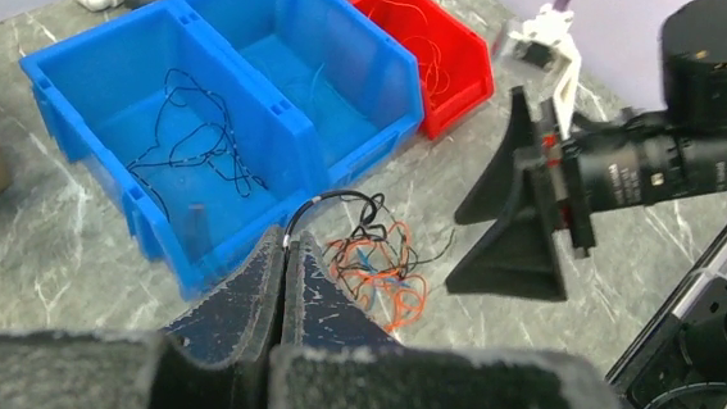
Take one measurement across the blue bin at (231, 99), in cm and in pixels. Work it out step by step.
Actual size ~ 23.6 cm
Opposite edges: (161, 1), (306, 197)
Size in pixels = sqrt((306 - 161)**2 + (197 - 1)**2) = 244 px
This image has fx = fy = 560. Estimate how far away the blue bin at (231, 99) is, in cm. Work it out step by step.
Depth = focal length * actual size / size in pixels = 560 * 23.6 / 244 = 54.2 cm
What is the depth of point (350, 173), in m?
0.538
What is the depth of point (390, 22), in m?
0.699
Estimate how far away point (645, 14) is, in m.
0.703
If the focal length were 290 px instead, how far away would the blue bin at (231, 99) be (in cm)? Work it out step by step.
Depth = focal length * actual size / size in pixels = 290 * 23.6 / 244 = 28.0 cm
